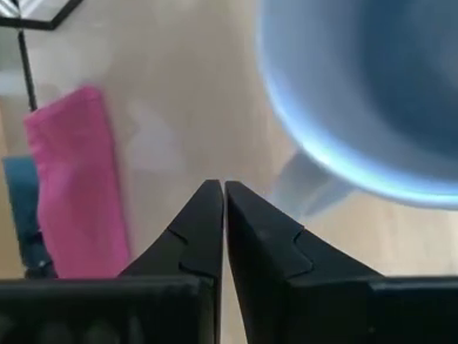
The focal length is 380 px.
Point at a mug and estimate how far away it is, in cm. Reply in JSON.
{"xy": [415, 22], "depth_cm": 15.9}
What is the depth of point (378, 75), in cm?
16.4
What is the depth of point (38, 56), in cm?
42.2
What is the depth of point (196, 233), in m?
0.073
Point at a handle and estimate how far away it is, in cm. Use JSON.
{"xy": [308, 190], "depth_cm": 20.3}
